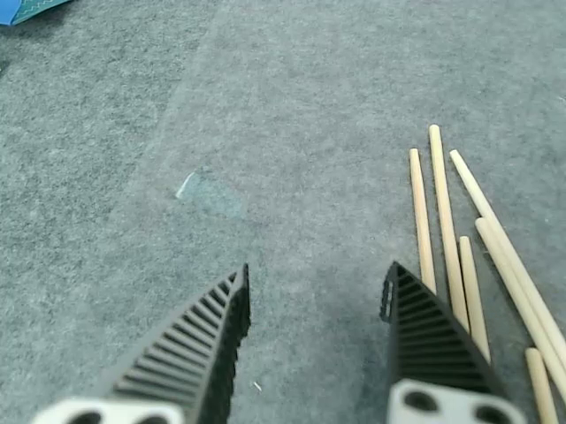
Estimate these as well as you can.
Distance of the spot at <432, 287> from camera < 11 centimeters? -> no
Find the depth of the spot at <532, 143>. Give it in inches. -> 8.5 inches
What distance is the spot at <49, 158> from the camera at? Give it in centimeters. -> 26.4 centimeters
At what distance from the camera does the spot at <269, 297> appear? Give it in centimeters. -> 19.8 centimeters
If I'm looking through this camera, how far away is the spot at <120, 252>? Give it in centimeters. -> 22.2 centimeters
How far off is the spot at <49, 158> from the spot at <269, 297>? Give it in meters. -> 0.178 meters
